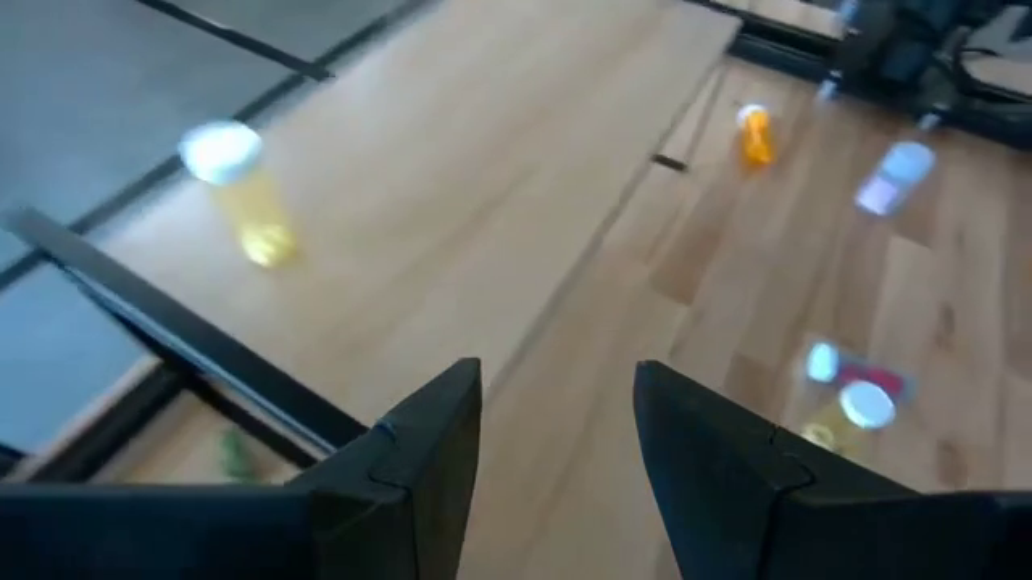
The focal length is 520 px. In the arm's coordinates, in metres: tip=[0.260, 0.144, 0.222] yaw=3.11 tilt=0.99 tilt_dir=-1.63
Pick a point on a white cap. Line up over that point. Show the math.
White cap: pixel (220, 145)
Where the gripper would land: (524, 577)
Offset right in the picture ≈ -0.124 m
Offset up in the picture ≈ 0.114 m
Picture right, in the arm's axes = (cos(yaw), sin(yaw)) = (cos(3.11), sin(3.11)) = (-1.000, 0.032)
Picture up, in the arm's axes = (-sin(yaw), cos(yaw)) = (-0.032, -1.000)
Move = offset right · picture right + offset up · picture up = -0.124 · (-1.000, 0.032) + 0.114 · (-0.032, -1.000) = (0.120, -0.118) m
New position = tip + move = (0.260, 0.144) + (0.120, -0.118) = (0.380, 0.026) m
Distance to move = √(0.120² + (-0.118)²) = 0.168 m
Lined up to begin with (within 0.02 m)? 0.168 ≥ 0.02, so no
